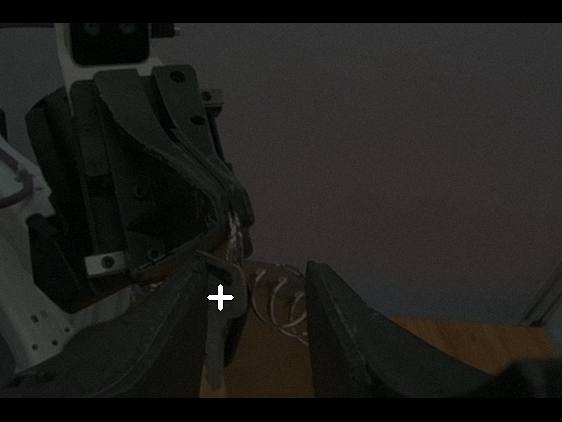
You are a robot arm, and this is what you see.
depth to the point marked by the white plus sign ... 184 mm
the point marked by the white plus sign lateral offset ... left by 8 mm
